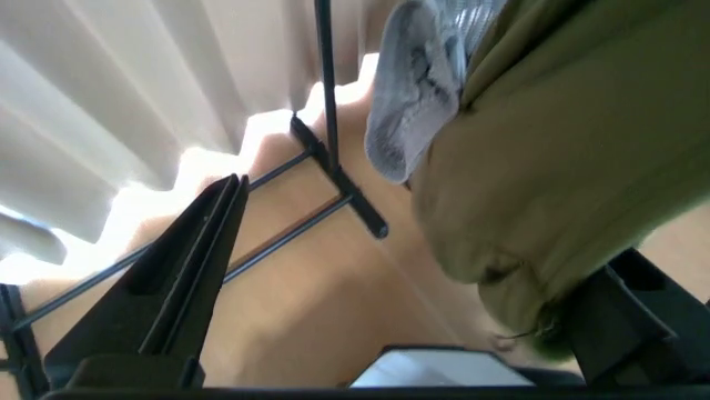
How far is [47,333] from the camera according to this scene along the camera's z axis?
74.4 centimetres

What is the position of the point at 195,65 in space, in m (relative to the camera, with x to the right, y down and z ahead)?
(-0.281, -0.240, 0.657)

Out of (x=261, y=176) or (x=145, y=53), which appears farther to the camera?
(x=261, y=176)

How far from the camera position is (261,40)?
72.5 cm

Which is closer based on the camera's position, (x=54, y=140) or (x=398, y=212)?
(x=54, y=140)

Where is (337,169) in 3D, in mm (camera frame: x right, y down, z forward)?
(-31, -68, 870)

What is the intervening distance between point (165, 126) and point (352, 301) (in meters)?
0.534

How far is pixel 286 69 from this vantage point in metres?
0.815

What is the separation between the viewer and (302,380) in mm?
703

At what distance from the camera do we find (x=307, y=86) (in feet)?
2.954

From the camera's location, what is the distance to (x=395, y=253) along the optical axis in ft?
2.650

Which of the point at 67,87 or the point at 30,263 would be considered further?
the point at 30,263

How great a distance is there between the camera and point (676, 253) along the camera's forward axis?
0.795 metres

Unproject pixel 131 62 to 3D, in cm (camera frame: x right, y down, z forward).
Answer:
(-36.6, -22.5, 60.3)

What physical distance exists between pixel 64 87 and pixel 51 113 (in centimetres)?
5.9

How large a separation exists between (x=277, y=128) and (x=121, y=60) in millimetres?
400

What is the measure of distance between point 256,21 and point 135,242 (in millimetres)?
552

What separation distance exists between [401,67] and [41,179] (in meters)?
0.660

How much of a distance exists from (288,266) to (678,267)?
85.5 cm

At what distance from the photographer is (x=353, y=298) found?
768 mm

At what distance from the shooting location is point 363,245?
81.8cm
